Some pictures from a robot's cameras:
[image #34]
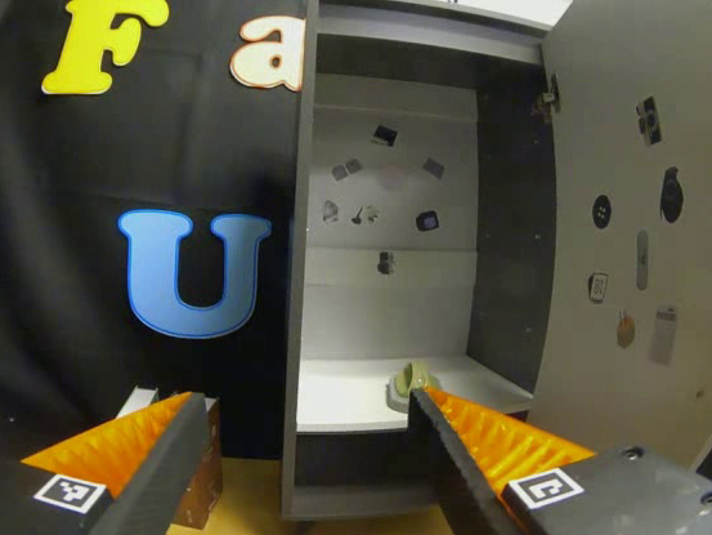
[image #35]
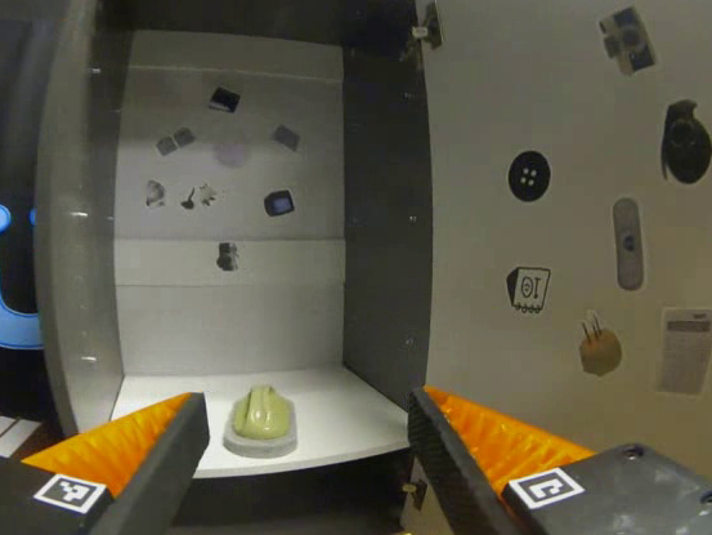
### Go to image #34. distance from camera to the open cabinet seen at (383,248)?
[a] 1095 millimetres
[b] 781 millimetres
[b] 781 millimetres

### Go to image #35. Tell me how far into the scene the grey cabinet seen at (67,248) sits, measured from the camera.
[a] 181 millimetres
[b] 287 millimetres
[b] 287 millimetres

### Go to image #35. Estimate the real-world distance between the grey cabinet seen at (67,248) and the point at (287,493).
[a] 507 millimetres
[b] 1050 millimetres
[a] 507 millimetres

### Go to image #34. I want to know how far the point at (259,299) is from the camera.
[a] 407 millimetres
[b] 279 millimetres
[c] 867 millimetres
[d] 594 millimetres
[c] 867 millimetres

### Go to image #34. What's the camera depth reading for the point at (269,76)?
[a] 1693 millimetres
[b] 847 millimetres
[b] 847 millimetres

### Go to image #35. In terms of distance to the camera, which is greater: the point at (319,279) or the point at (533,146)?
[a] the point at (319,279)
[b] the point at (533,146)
[a] the point at (319,279)

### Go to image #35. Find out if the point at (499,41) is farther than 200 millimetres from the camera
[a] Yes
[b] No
[a] Yes

